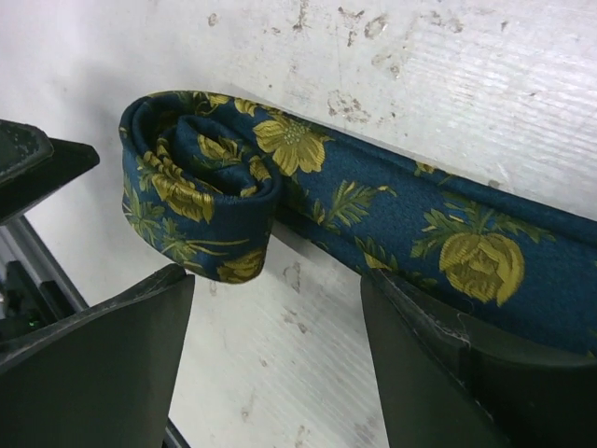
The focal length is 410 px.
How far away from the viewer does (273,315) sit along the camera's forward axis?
0.20m

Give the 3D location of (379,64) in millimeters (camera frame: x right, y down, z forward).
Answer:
(31, -62, 160)

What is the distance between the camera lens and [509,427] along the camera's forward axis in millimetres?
59

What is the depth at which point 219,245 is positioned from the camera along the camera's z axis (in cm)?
15.3

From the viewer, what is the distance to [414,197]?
0.14 m

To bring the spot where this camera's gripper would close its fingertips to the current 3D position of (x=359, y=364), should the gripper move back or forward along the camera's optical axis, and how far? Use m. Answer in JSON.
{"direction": "forward", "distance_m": 0.024}

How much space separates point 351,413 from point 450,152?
0.384ft

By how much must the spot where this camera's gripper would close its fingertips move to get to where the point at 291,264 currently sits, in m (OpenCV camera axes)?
(0.005, 0.001, 0.044)

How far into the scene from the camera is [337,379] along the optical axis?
0.595 feet

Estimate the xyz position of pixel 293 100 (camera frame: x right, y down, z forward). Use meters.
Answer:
(-0.003, -0.057, 0.186)

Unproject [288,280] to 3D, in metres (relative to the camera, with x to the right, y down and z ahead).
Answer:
(-0.005, 0.027, 0.195)

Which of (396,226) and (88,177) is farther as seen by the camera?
(88,177)

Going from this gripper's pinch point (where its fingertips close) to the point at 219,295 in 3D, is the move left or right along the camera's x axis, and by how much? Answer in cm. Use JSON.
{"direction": "left", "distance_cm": 3.6}

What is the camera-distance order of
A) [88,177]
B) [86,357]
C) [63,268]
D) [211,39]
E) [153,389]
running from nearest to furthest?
[86,357], [153,389], [211,39], [88,177], [63,268]

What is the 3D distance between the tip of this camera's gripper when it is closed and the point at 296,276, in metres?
0.04

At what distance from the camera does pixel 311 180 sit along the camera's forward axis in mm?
166

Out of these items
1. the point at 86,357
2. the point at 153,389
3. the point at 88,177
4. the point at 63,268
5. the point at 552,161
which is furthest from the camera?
the point at 63,268

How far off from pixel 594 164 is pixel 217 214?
0.12 metres

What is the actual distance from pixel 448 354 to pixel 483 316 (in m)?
0.06

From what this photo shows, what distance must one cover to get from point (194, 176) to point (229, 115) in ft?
0.12

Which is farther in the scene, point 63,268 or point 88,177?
point 63,268

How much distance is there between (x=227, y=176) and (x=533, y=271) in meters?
0.11

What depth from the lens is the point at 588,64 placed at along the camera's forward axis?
120 millimetres

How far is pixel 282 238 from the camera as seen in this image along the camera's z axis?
19.5cm

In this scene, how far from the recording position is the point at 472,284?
130mm

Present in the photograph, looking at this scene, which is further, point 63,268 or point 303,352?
point 63,268

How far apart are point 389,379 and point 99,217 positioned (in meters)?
0.27
